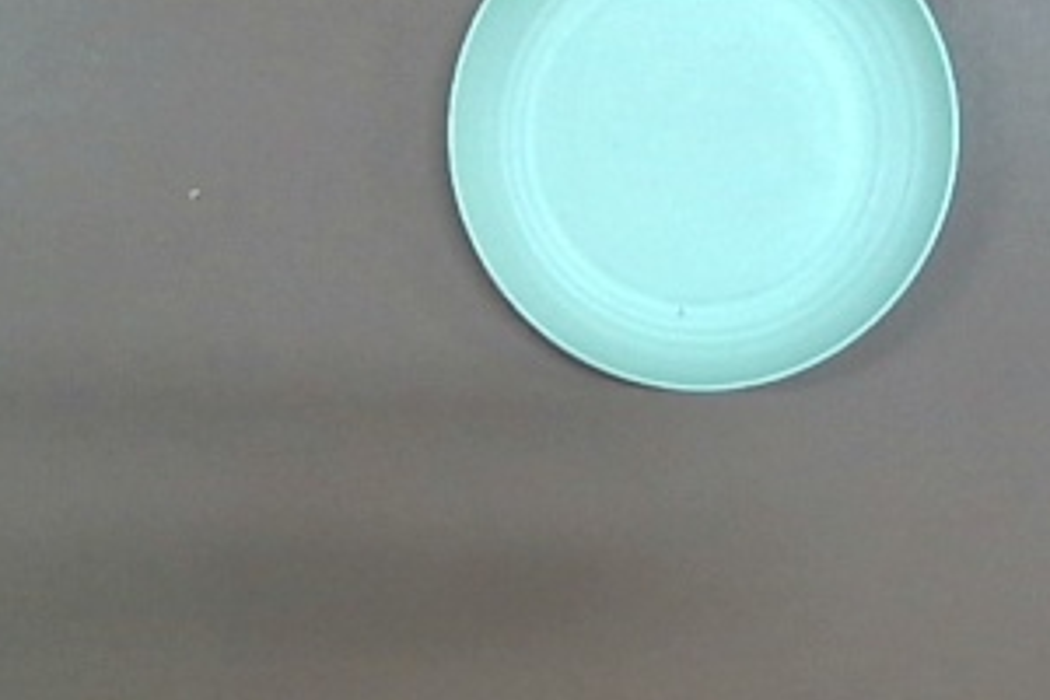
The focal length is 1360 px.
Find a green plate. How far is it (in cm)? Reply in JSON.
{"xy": [701, 106], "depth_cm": 61.3}
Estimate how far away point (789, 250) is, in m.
0.620
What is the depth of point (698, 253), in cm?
62.1
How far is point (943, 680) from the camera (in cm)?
65.1
